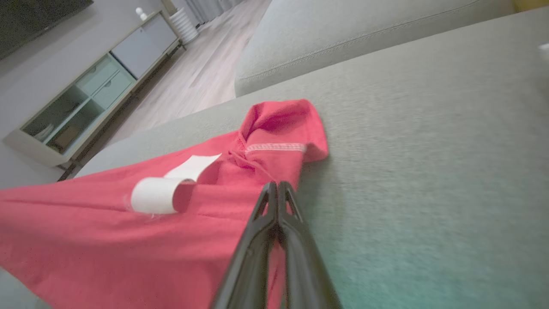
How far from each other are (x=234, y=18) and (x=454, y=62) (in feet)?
9.893

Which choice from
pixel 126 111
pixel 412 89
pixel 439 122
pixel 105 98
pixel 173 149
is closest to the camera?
pixel 439 122

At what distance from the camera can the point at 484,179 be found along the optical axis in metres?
0.120

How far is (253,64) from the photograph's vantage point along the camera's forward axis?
0.483 meters

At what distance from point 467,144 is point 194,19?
4132 millimetres

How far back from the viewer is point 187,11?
3.109 meters

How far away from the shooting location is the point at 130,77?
2.004m

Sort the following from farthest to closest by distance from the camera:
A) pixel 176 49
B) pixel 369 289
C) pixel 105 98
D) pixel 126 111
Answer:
pixel 176 49 → pixel 126 111 → pixel 105 98 → pixel 369 289

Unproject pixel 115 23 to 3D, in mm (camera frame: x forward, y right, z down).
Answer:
(2212, -1739, -1611)

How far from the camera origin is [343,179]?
0.159 metres

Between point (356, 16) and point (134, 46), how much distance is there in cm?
245.9

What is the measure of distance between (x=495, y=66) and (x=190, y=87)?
1.848 meters

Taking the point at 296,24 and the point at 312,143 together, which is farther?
the point at 296,24

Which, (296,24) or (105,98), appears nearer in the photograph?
(296,24)

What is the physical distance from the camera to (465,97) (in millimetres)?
158

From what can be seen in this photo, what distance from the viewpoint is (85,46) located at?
1949 mm

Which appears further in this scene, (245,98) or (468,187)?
(245,98)

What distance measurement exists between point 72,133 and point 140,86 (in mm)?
1119

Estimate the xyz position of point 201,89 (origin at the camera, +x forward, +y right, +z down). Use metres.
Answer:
(1.544, -0.539, -0.598)

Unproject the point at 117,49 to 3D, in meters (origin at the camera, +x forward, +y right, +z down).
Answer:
(1.891, -1.455, -1.126)

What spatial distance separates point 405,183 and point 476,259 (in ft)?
0.177

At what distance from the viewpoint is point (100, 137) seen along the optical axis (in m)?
2.039

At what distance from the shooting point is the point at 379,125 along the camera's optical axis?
0.574 feet
